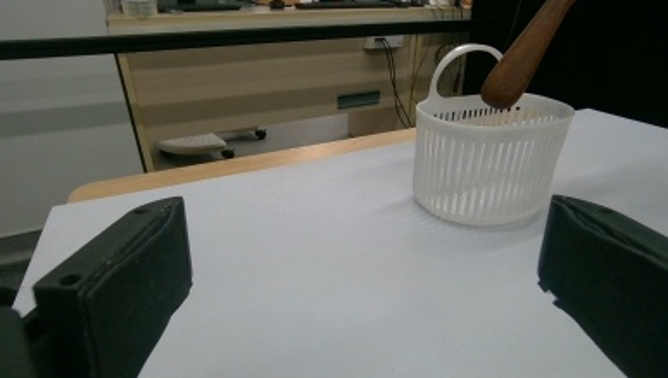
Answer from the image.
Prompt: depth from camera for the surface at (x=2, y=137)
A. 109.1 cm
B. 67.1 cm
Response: A

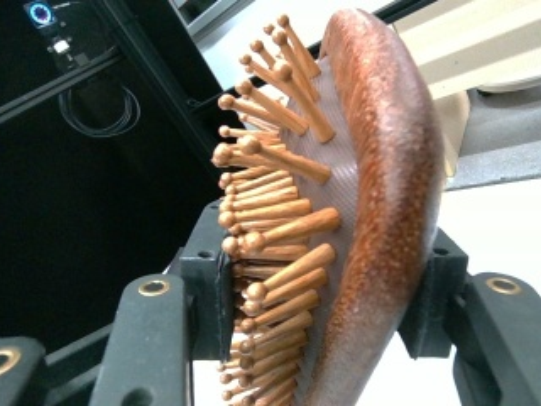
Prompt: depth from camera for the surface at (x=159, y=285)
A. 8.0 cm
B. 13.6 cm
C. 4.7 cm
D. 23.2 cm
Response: A

